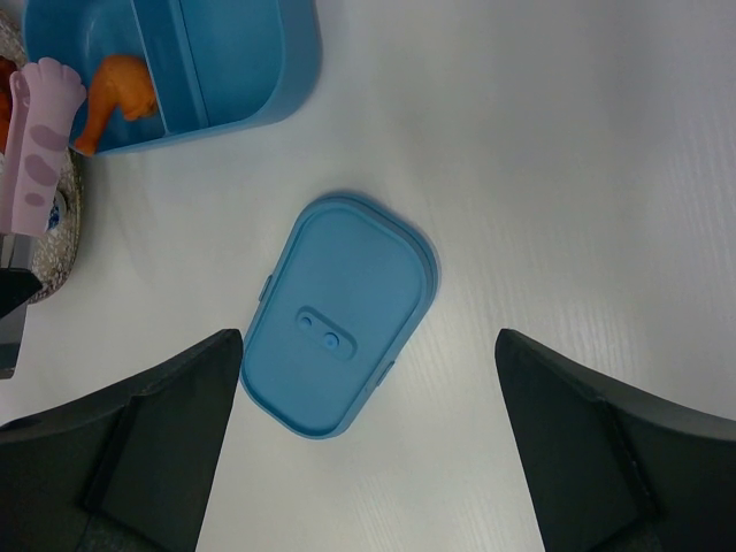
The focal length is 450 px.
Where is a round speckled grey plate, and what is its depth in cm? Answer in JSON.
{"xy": [54, 255], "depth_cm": 38.8}
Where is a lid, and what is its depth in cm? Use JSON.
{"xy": [349, 292], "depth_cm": 29.0}
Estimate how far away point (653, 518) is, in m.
0.068
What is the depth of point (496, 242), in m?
0.252
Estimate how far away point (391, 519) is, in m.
0.347
